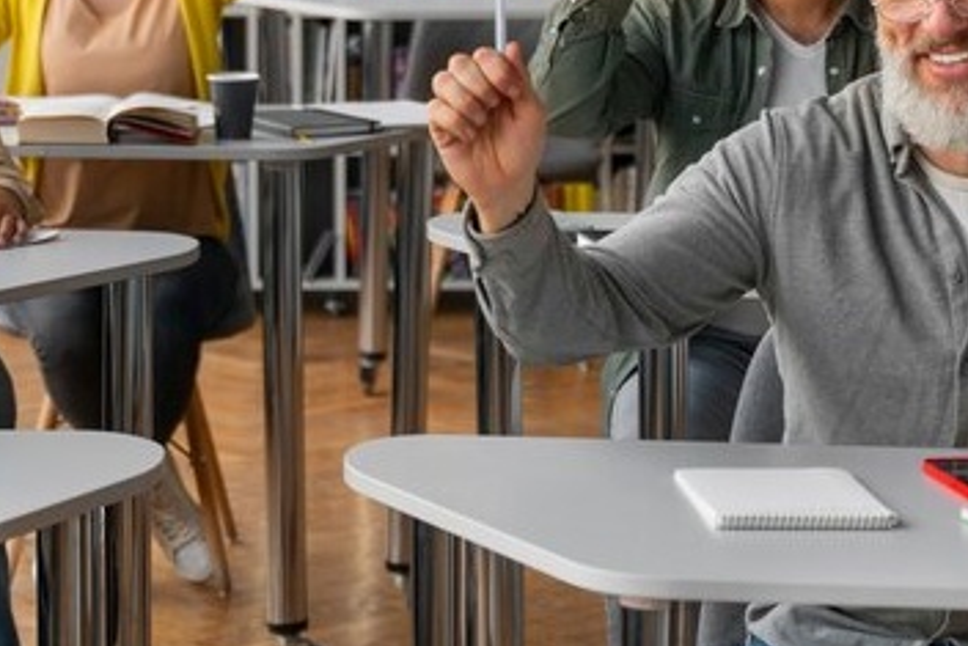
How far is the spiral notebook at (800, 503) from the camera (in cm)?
247.1
